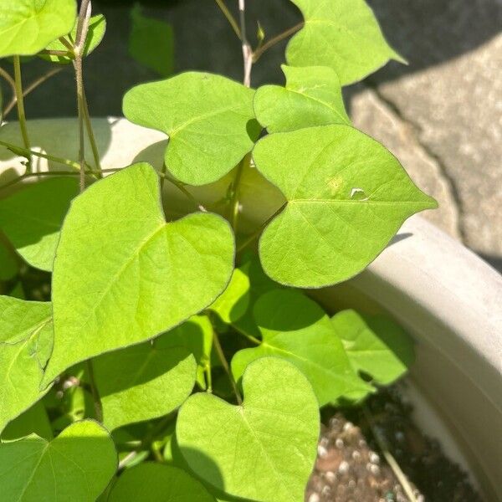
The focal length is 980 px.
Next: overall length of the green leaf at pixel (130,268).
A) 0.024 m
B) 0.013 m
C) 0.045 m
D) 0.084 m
D
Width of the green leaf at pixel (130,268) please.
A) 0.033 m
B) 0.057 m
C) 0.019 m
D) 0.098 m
B
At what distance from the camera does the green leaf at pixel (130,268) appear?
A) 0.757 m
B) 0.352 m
B
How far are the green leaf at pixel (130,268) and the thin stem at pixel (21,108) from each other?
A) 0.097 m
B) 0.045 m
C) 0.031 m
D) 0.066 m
A
